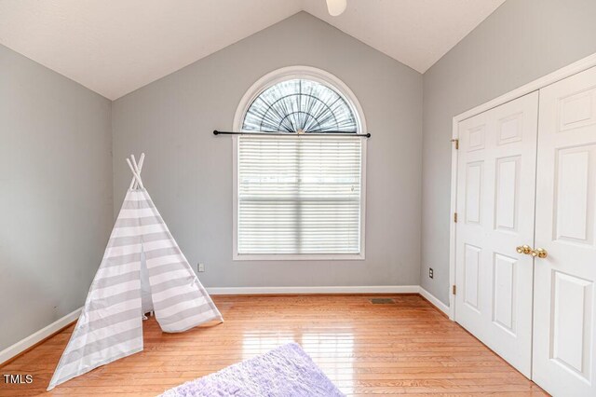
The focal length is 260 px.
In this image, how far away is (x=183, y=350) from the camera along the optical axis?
2107mm

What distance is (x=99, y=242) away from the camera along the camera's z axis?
2.91 meters

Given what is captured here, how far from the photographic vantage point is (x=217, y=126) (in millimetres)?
3150

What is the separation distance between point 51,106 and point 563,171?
390 centimetres

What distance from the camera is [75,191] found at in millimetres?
2572

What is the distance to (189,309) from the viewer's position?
7.85ft

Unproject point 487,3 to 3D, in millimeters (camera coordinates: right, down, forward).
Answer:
(1501, -1545, 2070)

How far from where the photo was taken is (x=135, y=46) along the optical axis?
8.14 feet

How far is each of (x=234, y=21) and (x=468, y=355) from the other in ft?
12.4

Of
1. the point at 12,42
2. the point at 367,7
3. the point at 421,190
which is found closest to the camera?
the point at 12,42

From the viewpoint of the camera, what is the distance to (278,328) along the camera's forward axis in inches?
96.0

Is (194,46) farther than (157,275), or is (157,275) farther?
(194,46)

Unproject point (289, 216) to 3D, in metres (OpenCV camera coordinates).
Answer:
(-0.11, 0.23, 3.25)

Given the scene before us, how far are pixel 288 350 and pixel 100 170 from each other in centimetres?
274

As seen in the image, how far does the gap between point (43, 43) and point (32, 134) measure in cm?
72

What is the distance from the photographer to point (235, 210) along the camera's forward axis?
3174 mm

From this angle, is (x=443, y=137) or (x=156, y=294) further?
(x=443, y=137)

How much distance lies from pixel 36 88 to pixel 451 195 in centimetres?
385

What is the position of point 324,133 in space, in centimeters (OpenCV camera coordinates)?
(32, -79, 320)

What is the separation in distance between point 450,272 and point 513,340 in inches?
31.8

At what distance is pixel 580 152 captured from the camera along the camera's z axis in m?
1.49

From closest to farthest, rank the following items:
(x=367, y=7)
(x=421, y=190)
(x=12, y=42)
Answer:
1. (x=12, y=42)
2. (x=367, y=7)
3. (x=421, y=190)

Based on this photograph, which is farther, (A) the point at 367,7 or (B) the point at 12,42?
(A) the point at 367,7
